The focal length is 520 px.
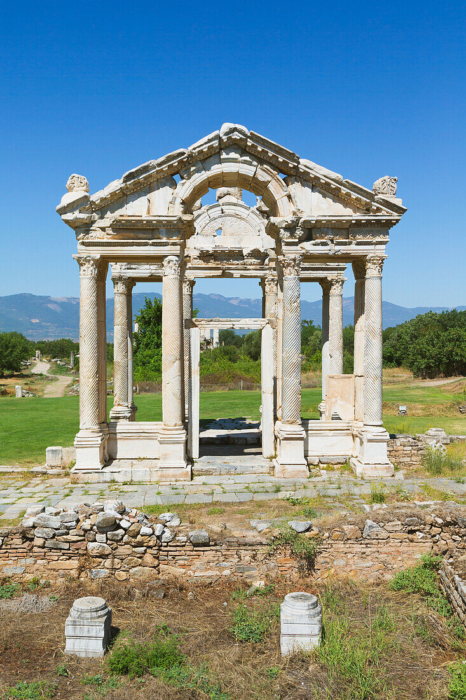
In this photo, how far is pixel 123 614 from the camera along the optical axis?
726cm

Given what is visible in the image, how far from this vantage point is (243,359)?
45969 millimetres

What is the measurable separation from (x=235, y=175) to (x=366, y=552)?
9406mm

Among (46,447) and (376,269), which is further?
(46,447)

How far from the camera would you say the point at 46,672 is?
5.90 m

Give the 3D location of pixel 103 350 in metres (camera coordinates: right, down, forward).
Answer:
(-3.44, 0.03, 13.80)

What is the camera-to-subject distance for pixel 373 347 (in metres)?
13.6

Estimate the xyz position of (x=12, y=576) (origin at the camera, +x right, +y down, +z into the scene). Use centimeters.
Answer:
(-345, 355, 814)

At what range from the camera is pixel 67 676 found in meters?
5.86

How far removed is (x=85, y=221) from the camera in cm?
1280

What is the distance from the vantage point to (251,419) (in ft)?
74.6

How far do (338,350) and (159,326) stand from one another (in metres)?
22.3

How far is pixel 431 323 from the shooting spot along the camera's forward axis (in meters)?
53.2

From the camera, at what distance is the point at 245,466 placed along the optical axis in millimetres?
13477

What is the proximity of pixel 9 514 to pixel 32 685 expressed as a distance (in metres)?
4.89

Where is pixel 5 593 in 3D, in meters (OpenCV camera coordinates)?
(-3.37, 3.60, 7.70)

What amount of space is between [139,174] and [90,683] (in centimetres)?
1069

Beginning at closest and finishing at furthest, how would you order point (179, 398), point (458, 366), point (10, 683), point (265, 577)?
point (10, 683) < point (265, 577) < point (179, 398) < point (458, 366)

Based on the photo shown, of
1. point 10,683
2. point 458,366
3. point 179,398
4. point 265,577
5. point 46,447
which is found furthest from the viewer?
point 458,366

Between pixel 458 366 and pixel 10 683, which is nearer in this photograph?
pixel 10 683

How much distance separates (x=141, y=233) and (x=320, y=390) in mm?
25118

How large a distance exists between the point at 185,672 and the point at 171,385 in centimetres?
792
